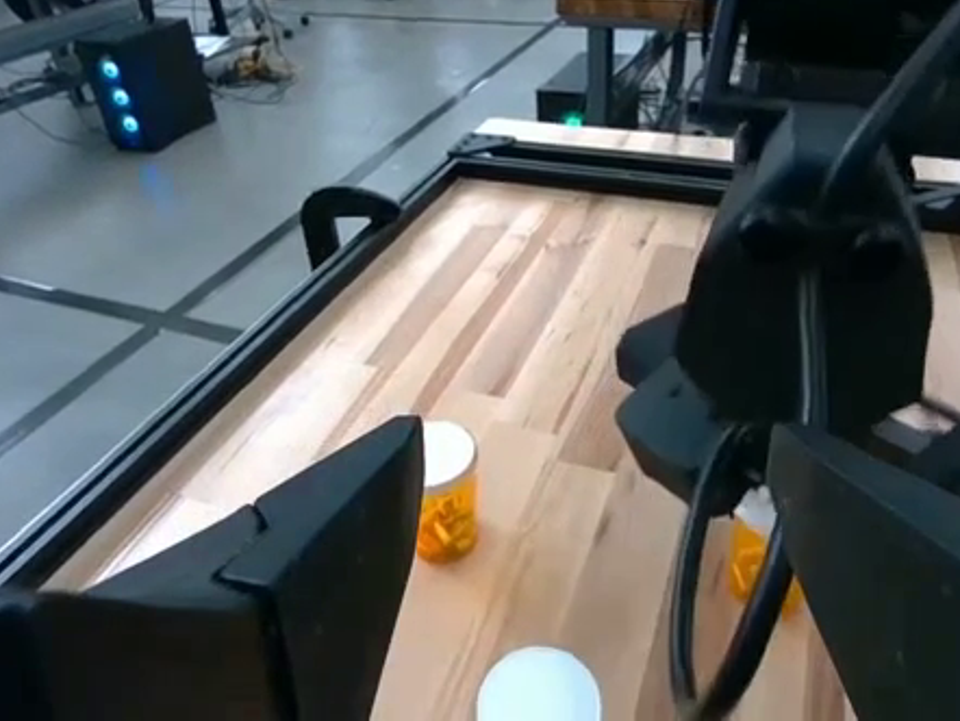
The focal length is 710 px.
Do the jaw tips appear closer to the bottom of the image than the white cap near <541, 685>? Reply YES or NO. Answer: NO.
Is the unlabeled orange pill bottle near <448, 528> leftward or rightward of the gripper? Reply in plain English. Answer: From the hand's current position, the unlabeled orange pill bottle near <448, 528> is to the left.
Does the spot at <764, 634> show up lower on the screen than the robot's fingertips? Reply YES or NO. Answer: YES.
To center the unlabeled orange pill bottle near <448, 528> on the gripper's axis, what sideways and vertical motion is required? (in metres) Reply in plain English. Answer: The alignment correction needed for the unlabeled orange pill bottle near <448, 528> in the gripper's own frame is 0.061 metres to the left and 0.164 metres down.
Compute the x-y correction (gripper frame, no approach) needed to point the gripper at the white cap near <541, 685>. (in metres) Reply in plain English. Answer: In the gripper frame, pointing the fingers straight at the white cap near <541, 685> calls for a shift of 0.011 metres to the left and 0.152 metres down.
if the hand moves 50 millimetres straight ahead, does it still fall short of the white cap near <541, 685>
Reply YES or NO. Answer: YES
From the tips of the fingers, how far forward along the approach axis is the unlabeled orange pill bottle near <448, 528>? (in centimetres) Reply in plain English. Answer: The unlabeled orange pill bottle near <448, 528> lies ahead of the gripper tips, along the gripper axis, by 21.4 centimetres.
